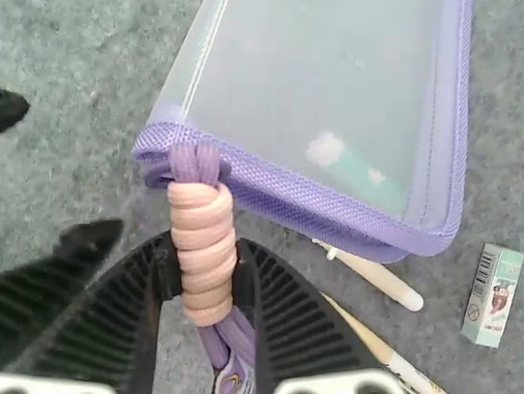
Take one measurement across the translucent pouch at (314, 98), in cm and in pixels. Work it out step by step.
Physical span: about 18.5 cm
Edge pixels: (160, 92), (467, 105)
Span in pixels = sqrt((467 - 160)^2 + (105 - 92)^2) = 307 px
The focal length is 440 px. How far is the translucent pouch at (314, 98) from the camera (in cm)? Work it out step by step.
Distance = focal length * physical span / span in pixels = 440 * 18.5 / 307 = 26.5 cm
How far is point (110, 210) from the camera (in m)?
0.260
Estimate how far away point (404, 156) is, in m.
0.269
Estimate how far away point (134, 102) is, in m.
0.257
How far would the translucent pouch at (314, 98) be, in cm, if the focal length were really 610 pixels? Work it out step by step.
Distance = focal length * physical span / span in pixels = 610 * 18.5 / 307 = 36.8 cm
